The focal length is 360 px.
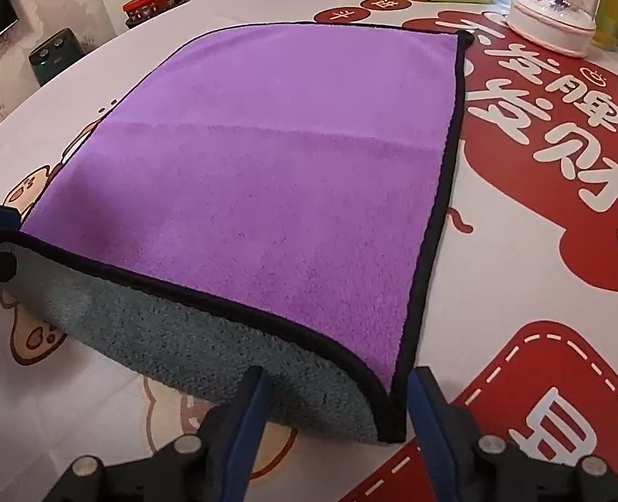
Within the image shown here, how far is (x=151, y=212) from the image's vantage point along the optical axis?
0.199 meters

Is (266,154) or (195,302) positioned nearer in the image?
(195,302)

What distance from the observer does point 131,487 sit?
0.198 ft

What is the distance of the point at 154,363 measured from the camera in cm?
14.4

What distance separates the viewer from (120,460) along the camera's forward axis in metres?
0.129

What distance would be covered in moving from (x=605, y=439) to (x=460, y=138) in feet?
0.621

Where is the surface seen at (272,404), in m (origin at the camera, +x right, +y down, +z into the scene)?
(-0.014, 0.057, 0.126)

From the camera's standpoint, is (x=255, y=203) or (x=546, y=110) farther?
(x=546, y=110)

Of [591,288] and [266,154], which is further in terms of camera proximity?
[266,154]

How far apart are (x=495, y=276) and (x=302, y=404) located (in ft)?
0.348

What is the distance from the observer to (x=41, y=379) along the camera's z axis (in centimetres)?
15.5

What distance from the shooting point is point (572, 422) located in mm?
111

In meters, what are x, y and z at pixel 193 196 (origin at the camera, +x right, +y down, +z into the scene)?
(-0.067, -0.032, 0.201)

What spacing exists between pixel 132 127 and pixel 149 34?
0.271 meters

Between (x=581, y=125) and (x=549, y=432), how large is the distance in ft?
0.752

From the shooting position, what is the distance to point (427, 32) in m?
0.284

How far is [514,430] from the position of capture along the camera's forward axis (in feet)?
0.378

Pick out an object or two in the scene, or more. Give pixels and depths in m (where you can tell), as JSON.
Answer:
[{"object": "glass-domed ornament", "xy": [556, 5]}, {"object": "cartoon-print cloth", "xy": [574, 206], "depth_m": 0.170}]
